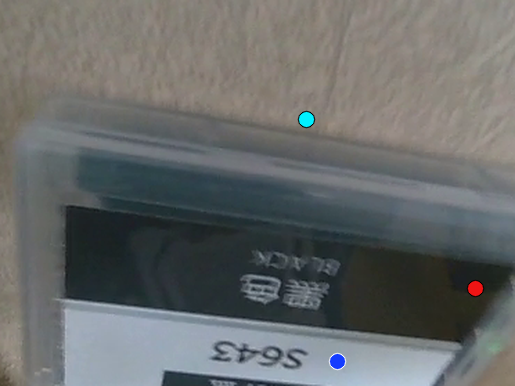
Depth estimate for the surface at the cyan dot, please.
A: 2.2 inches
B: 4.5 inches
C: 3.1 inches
A

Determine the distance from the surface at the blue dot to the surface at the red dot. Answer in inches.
0.7 inches.

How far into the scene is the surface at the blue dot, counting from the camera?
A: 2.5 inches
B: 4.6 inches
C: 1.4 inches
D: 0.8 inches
A

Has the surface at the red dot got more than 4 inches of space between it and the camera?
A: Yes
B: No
B

